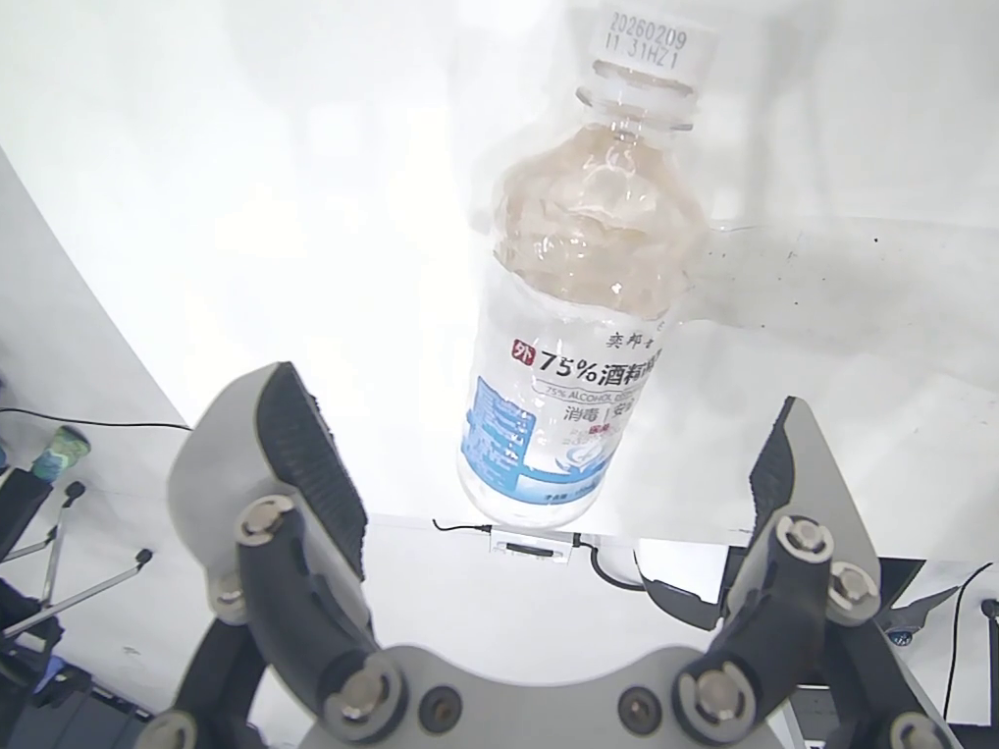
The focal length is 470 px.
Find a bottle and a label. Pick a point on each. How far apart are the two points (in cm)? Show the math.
Bottle: at (599, 222), depth ≈ 12.5 cm
Label: at (559, 376), depth ≈ 14.1 cm
Gap across the image ≈ 4.2 cm
Depth gap = 14.1 - 12.5 = 1.6 cm
Distance = √(gap across the image² + depth gap²) = √(4.2² + 1.6²) = 4.5 cm
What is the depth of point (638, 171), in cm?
12.3
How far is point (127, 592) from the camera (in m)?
2.20
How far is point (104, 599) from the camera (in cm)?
231.2
